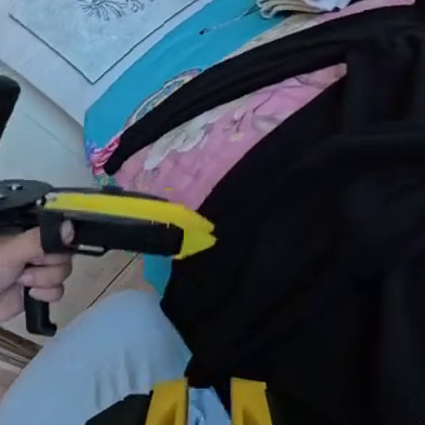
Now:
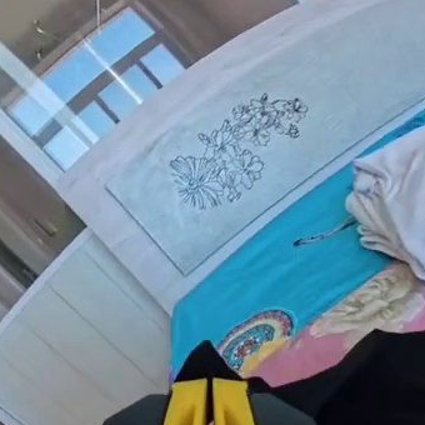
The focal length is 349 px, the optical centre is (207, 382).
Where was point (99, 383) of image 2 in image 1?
hidden
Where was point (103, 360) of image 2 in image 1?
hidden
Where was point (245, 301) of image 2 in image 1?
[155, 79]
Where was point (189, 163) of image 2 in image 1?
out of view
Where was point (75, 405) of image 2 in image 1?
out of view
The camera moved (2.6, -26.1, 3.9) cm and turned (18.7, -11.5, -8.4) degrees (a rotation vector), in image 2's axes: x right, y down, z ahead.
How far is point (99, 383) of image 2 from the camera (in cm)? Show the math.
In image 1: hidden, so can't triangulate
Depth ≈ 128.3 cm
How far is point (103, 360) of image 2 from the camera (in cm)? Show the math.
In image 1: hidden, so can't triangulate
Depth ≈ 123.7 cm
